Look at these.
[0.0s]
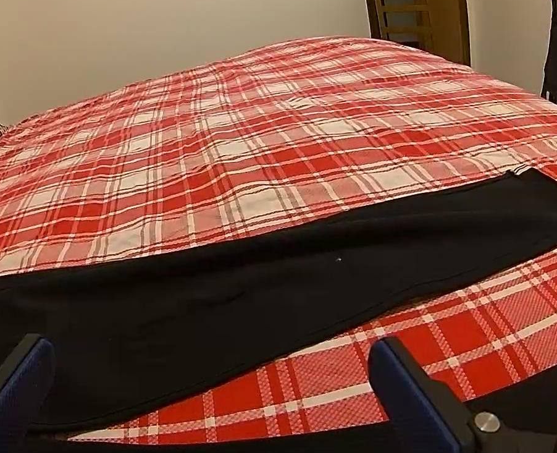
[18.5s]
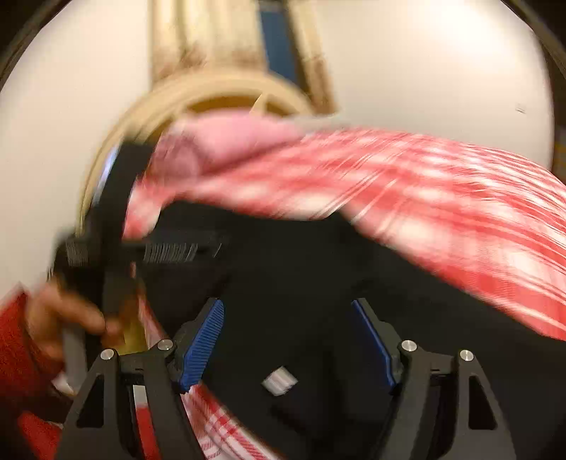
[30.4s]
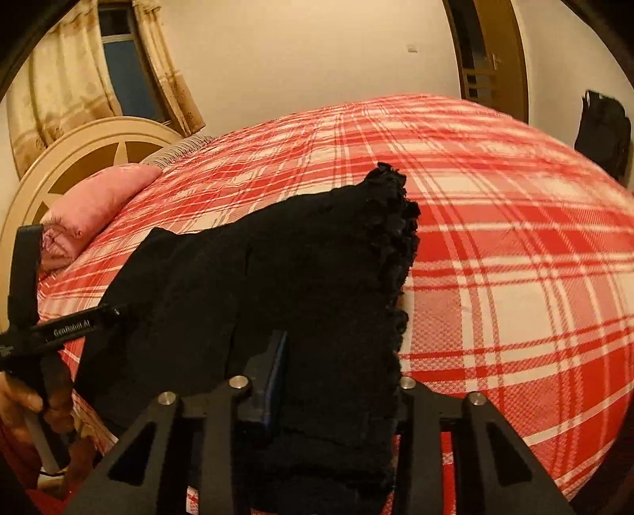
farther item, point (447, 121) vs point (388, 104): point (388, 104)
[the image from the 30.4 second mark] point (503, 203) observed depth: 18.2 centimetres
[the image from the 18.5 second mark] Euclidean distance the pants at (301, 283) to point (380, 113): 193.4 centimetres
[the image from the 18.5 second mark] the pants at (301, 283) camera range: 18.6 centimetres
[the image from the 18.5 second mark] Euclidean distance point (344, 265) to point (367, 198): 17.9 centimetres
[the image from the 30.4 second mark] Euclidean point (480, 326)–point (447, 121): 57.1 centimetres
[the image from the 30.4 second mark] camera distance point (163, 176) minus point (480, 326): 68.6 centimetres
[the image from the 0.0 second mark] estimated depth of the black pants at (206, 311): 30.2 centimetres
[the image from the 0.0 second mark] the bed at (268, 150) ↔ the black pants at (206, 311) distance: 29.3 centimetres
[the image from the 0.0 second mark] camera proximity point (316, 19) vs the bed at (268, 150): the bed at (268, 150)
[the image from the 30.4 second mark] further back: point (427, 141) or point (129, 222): point (129, 222)
